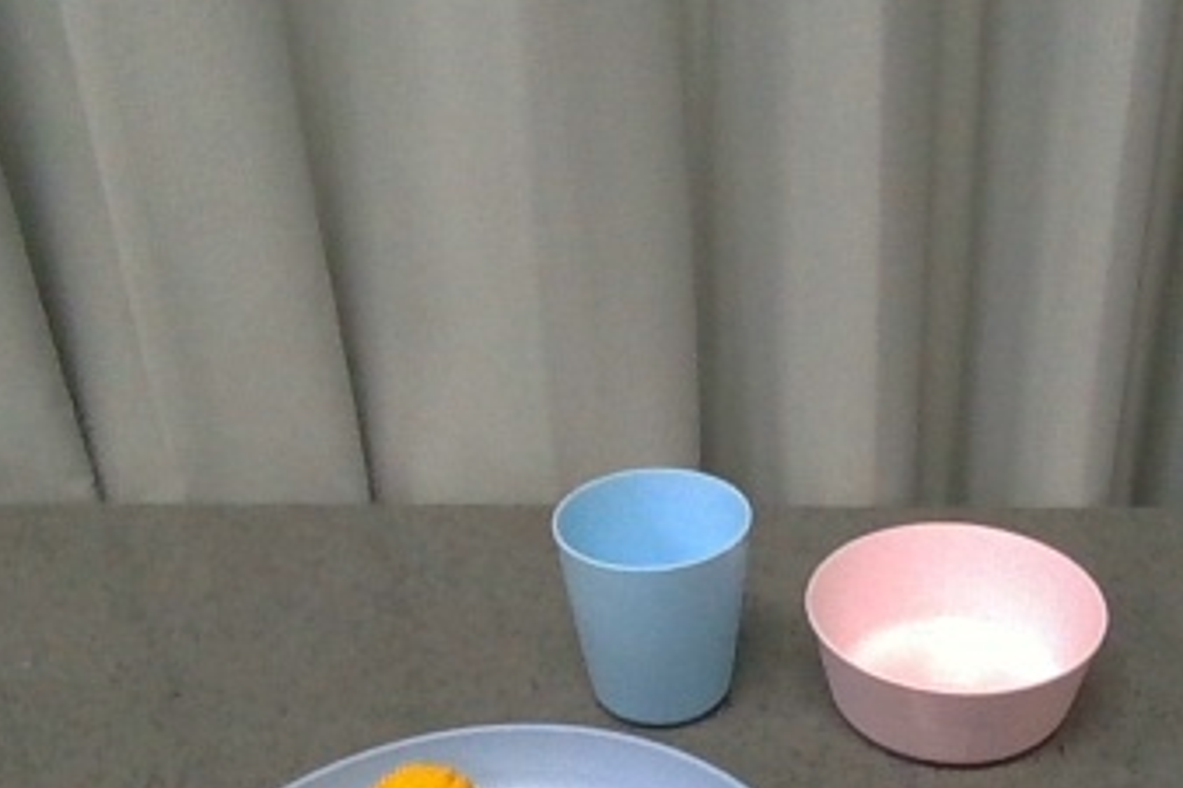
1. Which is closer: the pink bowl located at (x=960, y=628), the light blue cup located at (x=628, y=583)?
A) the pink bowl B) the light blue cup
B) the light blue cup
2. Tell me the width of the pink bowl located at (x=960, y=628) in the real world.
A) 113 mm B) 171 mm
A) 113 mm
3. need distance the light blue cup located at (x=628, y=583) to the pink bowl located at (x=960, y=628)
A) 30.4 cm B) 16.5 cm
B) 16.5 cm
